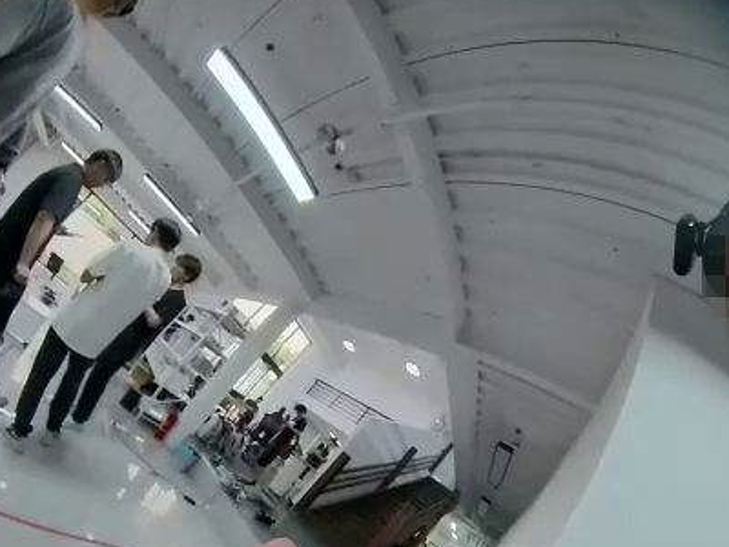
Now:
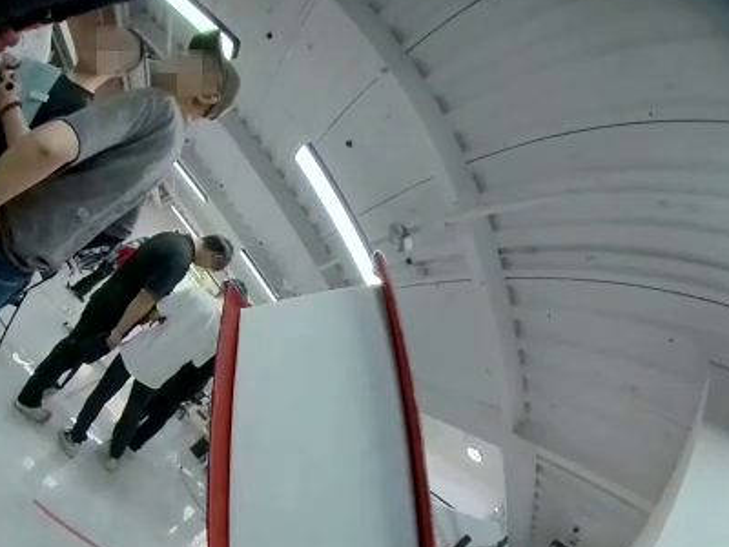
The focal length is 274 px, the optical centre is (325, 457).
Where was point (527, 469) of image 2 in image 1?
[470, 376]
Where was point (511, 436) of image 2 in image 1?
[452, 344]
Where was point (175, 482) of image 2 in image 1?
[112, 441]
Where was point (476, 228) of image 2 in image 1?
[415, 131]
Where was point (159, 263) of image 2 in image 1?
[55, 193]
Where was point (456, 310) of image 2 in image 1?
[392, 217]
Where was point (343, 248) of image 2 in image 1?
[264, 157]
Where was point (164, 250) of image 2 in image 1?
[60, 178]
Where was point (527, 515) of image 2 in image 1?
[471, 421]
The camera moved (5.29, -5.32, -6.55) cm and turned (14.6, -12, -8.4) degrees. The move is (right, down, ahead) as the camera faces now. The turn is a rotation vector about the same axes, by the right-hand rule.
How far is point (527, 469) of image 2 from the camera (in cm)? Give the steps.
Match in image 1: (470, 376)
Lens distortion: too large to triangulate
Depth: about 231.4 cm
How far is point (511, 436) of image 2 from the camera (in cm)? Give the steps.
Match in image 1: (452, 344)
Lens distortion: too large to triangulate
Depth: about 208.8 cm
